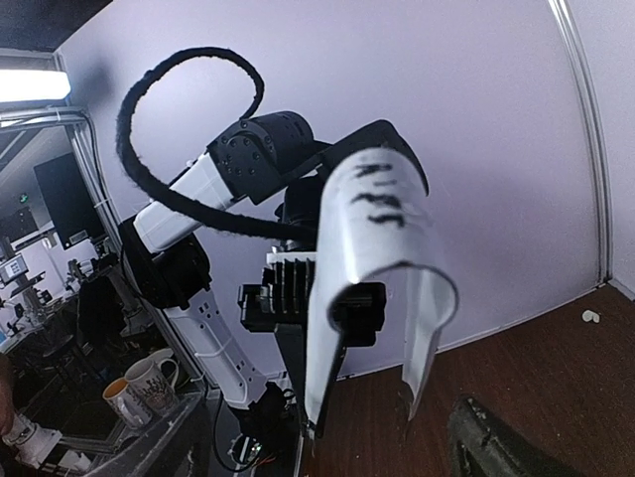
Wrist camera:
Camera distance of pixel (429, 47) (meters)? About 0.495 m
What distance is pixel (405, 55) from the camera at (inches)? About 19.8 in
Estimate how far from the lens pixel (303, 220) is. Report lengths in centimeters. About 26.3 cm
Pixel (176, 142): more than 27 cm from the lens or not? Yes
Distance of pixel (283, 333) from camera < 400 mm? Yes
